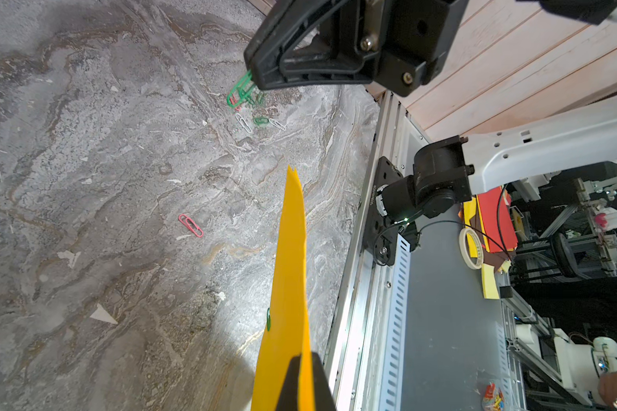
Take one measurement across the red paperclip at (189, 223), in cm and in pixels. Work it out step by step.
Actual size ≈ 2.8 cm
Opposite edges: (180, 215), (202, 235)
Size in the image = √((202 − 180)² + (235 − 215)²) = 30 px
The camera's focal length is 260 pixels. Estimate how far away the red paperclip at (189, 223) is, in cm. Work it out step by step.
Depth = focal length × actual size ÷ size in the image = 260 × 2.8 ÷ 30 = 24.3 cm
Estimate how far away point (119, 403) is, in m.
0.19
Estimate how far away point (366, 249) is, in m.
0.41
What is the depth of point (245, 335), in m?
0.26
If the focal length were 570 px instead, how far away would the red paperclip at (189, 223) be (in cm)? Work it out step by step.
Depth = focal length × actual size ÷ size in the image = 570 × 2.8 ÷ 30 = 53.2 cm
